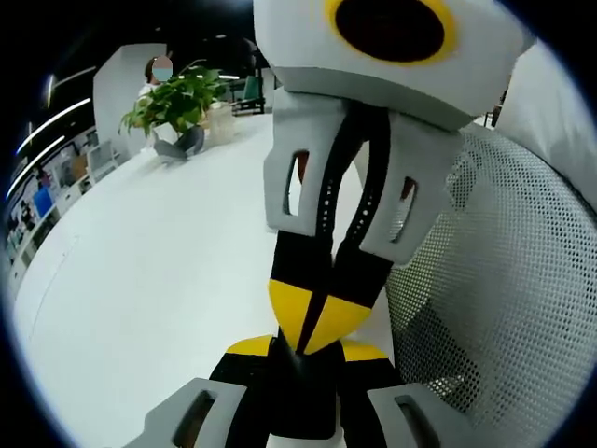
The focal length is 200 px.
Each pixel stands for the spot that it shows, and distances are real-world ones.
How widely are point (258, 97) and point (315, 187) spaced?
71.58 inches

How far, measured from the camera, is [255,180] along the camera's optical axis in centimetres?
31.9

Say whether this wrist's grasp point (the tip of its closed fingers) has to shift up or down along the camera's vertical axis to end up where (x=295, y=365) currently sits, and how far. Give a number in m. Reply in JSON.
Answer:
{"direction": "down", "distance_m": 0.021}

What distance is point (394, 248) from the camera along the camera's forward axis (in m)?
0.080

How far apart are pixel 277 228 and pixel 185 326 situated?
122mm

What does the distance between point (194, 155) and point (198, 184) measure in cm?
25.4

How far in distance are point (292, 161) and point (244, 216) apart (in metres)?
0.178

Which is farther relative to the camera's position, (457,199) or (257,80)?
(257,80)

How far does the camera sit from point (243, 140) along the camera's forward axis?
566 millimetres

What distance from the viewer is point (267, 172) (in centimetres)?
8.2

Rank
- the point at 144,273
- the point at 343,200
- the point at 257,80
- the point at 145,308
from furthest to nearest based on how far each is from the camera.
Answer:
1. the point at 257,80
2. the point at 343,200
3. the point at 144,273
4. the point at 145,308

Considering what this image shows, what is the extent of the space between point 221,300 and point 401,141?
16.6cm

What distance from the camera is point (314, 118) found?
68 mm

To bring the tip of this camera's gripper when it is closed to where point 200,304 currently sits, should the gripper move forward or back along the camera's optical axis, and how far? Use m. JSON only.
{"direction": "forward", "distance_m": 0.020}

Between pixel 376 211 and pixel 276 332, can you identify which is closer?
pixel 376 211

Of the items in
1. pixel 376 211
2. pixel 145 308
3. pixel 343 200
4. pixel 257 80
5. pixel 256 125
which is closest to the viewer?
pixel 376 211

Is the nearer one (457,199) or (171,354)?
(171,354)

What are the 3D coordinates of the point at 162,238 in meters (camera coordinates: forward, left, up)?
(0.207, 0.190, 0.003)

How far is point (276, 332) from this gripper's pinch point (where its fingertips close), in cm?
2.8

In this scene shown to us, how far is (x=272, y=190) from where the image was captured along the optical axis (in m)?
0.084

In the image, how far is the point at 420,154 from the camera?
2.48 inches

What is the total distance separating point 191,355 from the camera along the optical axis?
0.110 m

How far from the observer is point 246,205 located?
0.849 feet

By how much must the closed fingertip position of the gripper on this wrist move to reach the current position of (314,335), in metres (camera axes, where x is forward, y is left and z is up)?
(-0.029, -0.006, 0.000)

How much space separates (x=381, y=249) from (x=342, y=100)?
6.4 centimetres

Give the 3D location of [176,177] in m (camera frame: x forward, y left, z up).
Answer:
(0.358, 0.299, 0.142)

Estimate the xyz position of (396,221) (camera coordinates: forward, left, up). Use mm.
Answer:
(77, -37, 8)
